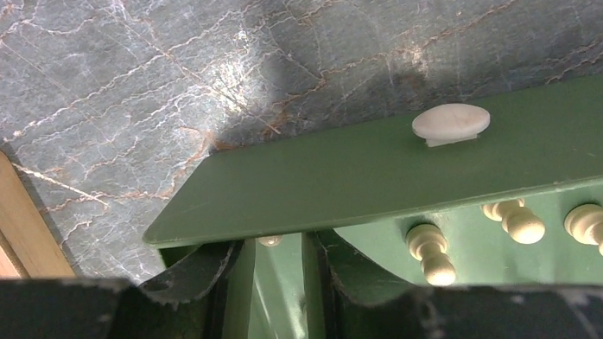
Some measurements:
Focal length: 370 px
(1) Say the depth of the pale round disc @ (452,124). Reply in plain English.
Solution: The pale round disc @ (452,124) has a depth from the camera of 10.9 cm.
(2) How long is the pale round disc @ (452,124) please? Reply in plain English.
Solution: The maximum extent of the pale round disc @ (452,124) is roughly 2.2 cm.
